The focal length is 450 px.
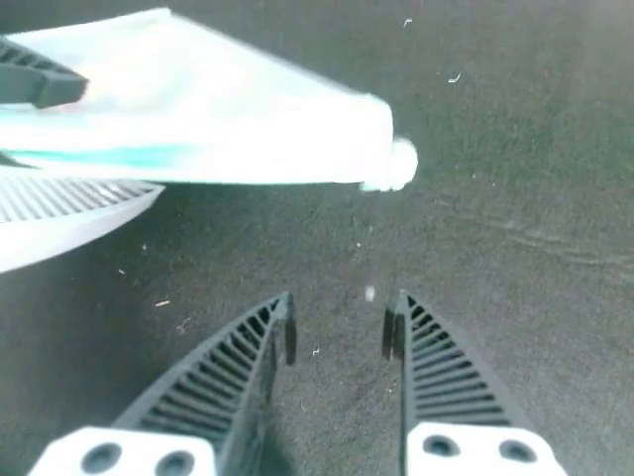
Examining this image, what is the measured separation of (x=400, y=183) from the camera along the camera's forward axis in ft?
0.977

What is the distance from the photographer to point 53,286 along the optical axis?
0.258 meters

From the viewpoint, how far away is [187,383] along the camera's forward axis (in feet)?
0.308

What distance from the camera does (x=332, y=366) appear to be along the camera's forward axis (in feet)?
0.878

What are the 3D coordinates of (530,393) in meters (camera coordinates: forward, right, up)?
(0.280, 0.126, -0.097)

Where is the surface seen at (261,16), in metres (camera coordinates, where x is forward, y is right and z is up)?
(0.315, -0.047, 0.156)

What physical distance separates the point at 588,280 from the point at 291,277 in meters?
0.200

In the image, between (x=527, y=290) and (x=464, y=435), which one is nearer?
(x=464, y=435)

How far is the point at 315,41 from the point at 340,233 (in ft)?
0.459

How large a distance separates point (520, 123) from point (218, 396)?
304mm

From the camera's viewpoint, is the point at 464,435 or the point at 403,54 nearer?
the point at 464,435

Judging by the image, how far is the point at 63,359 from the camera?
25.0 centimetres

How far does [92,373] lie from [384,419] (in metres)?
0.168

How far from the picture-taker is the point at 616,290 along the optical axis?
30.3cm

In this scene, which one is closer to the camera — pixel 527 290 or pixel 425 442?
pixel 425 442

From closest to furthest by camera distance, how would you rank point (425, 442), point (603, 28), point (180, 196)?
point (425, 442)
point (180, 196)
point (603, 28)

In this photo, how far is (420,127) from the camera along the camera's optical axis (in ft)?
1.023

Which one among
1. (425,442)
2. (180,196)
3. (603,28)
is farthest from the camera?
(603,28)

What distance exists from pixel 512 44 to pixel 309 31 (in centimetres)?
15.3

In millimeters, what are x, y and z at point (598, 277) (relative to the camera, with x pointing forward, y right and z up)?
(304, 184, -26)

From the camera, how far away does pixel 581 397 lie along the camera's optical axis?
0.928 feet

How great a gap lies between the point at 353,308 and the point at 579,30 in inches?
11.14

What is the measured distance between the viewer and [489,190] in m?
0.308
